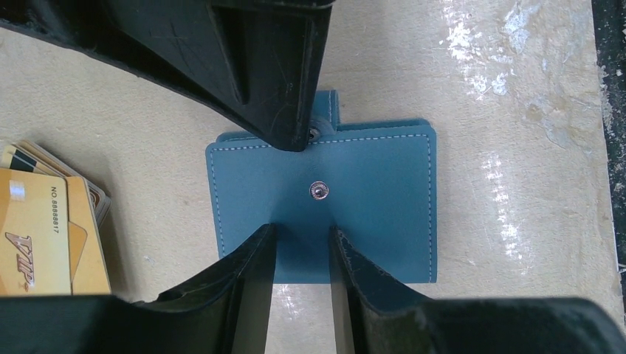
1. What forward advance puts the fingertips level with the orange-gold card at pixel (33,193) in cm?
In the gripper's forward direction, the gap from the tips to the orange-gold card at pixel (33,193) measures 2 cm.
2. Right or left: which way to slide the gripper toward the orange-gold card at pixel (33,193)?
Measured against the claw, the orange-gold card at pixel (33,193) lies left.
